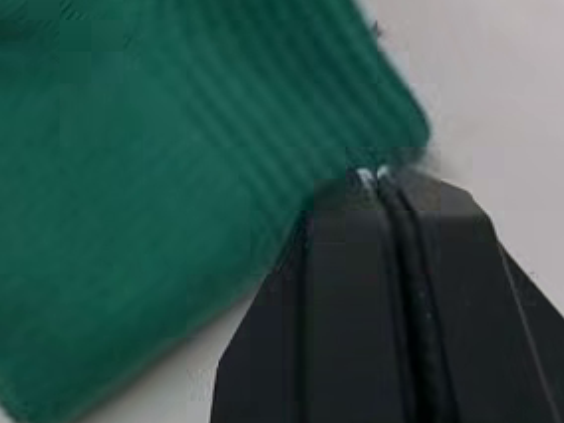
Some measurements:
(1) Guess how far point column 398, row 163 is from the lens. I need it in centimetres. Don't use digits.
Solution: twelve centimetres
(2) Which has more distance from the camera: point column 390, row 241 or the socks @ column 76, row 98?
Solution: the socks @ column 76, row 98
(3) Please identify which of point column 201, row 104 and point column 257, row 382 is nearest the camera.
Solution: point column 257, row 382
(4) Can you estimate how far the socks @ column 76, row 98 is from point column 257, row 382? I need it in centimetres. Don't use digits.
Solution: seven centimetres
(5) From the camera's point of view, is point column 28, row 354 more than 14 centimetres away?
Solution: no
